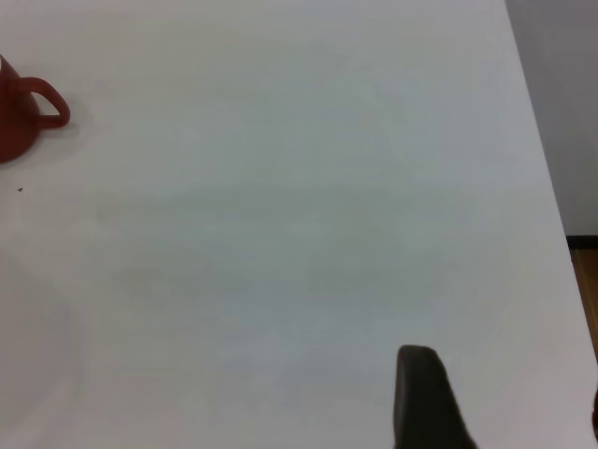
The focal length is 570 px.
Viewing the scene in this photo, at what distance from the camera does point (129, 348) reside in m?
0.49

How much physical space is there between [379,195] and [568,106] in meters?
0.74

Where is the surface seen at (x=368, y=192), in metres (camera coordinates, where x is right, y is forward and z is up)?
(0.076, 0.579, 0.038)

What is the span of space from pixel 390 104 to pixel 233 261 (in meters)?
0.26

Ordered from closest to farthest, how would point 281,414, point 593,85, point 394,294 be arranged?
point 281,414
point 394,294
point 593,85

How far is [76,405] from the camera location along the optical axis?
0.47 meters

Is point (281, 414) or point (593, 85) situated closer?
point (281, 414)

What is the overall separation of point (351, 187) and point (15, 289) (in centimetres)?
33.0

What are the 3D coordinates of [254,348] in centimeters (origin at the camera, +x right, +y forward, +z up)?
(-3.4, 49.5, -10.4)

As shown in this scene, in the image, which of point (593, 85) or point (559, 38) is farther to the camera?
point (593, 85)

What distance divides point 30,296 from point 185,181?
17.9 centimetres

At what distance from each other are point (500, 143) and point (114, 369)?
0.45 metres

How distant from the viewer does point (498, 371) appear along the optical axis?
1.619 ft

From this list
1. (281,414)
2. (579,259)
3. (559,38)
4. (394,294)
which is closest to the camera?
(281,414)

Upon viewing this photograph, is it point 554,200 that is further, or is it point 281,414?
point 554,200

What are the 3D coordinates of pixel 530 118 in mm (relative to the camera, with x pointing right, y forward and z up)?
(262, 636, 123)

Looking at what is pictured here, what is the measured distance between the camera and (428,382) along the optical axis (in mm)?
106

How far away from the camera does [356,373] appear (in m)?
0.49

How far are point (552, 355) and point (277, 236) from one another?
0.879 ft

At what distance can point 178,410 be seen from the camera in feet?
1.53

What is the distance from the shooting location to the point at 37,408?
0.46 metres

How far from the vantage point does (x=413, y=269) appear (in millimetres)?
538

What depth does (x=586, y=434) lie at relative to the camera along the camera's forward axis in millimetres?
472
